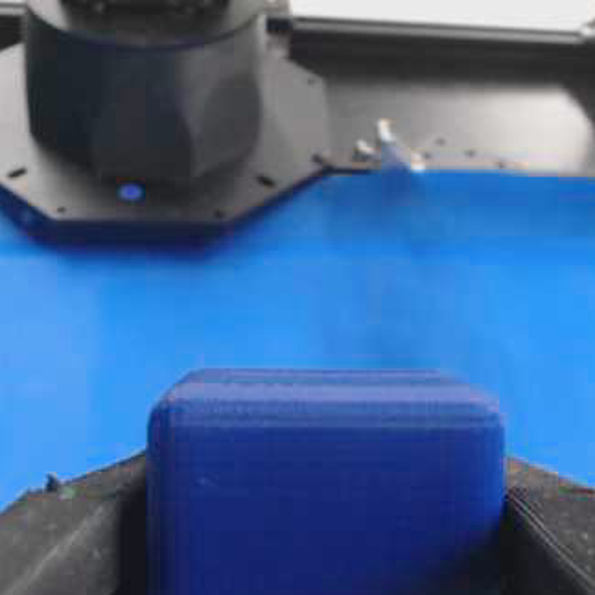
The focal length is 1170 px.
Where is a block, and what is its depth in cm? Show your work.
Location: (323, 553)
Edge pixels: (146, 550), (496, 550)
Apparent size = 496 − 146 = 350 px
Physical size ≈ 4.1 cm
Distance from the camera = focal length × physical size ÷ apparent size = 1170 × 4.1 ÷ 350 = 13.7 cm
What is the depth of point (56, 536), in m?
0.12
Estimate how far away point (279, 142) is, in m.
0.64
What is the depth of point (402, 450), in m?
0.14
